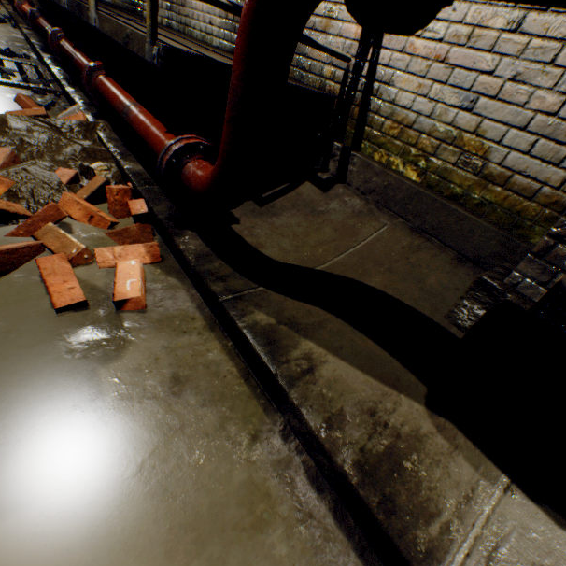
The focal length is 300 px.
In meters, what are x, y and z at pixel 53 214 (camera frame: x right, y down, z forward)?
(-1.25, -0.37, 1.65)

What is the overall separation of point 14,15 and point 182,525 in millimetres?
11322

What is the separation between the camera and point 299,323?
146cm

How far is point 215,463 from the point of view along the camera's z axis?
1.01 meters

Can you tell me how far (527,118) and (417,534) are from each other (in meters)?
1.97

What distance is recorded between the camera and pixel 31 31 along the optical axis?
6087 millimetres

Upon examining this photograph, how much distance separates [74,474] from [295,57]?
3.24 metres

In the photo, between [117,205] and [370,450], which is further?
[117,205]

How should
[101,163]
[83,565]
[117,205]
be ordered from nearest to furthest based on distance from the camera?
[83,565] < [117,205] < [101,163]

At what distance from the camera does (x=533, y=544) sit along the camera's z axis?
93cm

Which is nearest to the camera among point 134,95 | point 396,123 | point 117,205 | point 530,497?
point 530,497

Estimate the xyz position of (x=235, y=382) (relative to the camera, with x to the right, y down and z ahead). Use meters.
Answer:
(-0.20, 0.43, 1.27)

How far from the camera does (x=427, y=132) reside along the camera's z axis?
1.96m

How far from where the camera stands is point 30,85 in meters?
3.57

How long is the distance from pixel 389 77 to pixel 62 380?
2.55 metres

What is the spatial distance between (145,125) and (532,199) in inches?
95.1

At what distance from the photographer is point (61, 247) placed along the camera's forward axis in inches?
60.8

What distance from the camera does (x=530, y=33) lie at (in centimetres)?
150

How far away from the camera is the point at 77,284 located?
1.37 meters

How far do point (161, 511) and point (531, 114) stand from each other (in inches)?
93.0

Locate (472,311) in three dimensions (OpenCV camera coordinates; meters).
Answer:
(0.93, 0.14, 1.46)

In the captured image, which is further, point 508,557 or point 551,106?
point 551,106

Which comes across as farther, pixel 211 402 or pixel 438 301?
pixel 438 301
